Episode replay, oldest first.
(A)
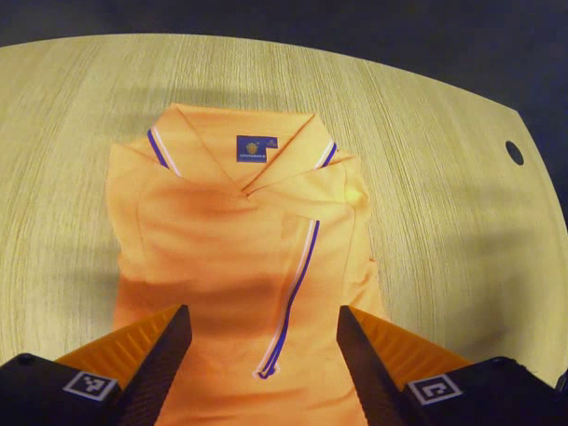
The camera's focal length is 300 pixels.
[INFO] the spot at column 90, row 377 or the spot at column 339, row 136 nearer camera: spot at column 90, row 377
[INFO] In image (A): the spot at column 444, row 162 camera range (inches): 12.3
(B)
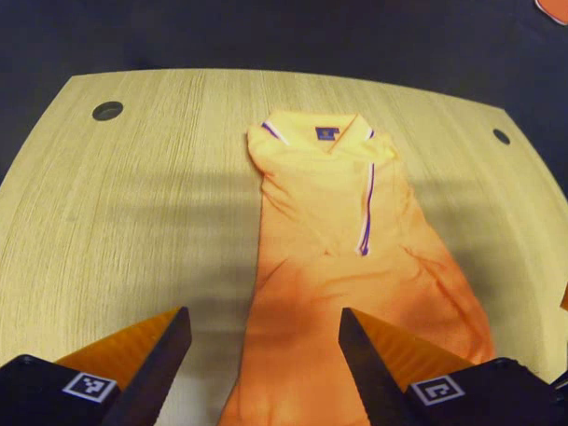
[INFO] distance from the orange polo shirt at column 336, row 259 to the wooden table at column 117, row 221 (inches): 10.3
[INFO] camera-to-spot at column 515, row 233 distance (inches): 15.0
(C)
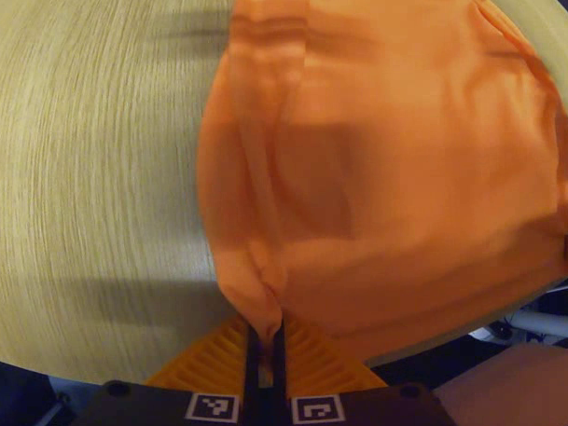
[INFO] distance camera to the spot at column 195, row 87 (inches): 5.6
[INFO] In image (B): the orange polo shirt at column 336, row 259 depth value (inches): 12.9
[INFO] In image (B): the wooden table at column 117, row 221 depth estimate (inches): 12.6
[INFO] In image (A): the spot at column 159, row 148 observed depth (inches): 9.4
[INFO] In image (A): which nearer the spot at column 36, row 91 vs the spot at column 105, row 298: spot at column 105, row 298
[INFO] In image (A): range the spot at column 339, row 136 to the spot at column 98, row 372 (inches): 11.2
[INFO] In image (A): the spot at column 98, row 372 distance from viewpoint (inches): 3.1
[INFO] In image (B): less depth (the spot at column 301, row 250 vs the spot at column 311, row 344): spot at column 311, row 344
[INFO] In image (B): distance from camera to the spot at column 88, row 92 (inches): 17.5
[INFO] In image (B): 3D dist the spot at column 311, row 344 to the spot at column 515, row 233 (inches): 15.0
